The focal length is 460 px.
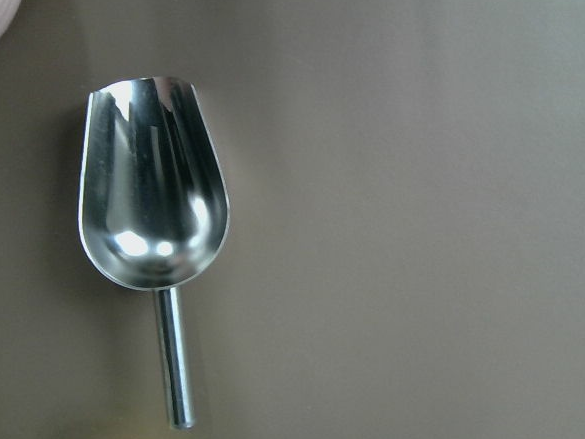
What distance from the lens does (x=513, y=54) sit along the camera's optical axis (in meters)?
0.34

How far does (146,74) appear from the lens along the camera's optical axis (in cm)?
33.0

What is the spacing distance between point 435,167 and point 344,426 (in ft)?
0.72

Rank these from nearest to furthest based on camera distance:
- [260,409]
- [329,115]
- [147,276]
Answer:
[147,276]
[329,115]
[260,409]

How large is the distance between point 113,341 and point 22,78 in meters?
0.20

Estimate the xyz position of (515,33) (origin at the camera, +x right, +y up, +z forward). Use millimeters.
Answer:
(165, 138, 341)

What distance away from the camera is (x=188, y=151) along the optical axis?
0.32 metres

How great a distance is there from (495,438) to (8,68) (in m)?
0.47

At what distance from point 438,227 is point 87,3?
30.0 cm

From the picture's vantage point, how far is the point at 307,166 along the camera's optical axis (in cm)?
34.4

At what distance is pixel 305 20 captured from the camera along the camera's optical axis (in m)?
0.33

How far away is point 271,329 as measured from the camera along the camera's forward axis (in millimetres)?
359

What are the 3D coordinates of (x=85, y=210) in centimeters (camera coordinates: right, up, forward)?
(-13.7, 0.6, 30.8)

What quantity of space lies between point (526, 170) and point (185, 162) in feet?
0.84

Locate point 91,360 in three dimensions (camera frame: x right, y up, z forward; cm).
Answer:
(-15.3, -10.8, 35.4)

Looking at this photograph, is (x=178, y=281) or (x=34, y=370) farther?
(x=34, y=370)

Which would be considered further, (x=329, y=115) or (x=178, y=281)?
(x=329, y=115)

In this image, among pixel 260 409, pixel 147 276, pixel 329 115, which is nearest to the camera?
pixel 147 276

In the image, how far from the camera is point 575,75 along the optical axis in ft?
1.14

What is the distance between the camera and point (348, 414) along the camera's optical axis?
0.37m

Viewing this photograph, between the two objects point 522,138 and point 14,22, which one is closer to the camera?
point 14,22

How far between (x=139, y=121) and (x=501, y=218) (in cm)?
27.7

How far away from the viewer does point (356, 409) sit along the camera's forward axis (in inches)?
14.62
